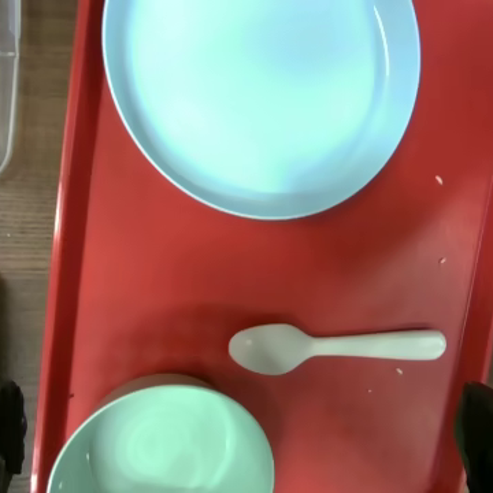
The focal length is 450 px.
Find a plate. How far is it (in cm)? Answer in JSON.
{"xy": [263, 96], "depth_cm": 26.4}
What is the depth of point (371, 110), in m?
0.278
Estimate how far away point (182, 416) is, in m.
0.273
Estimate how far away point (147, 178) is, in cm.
25.6
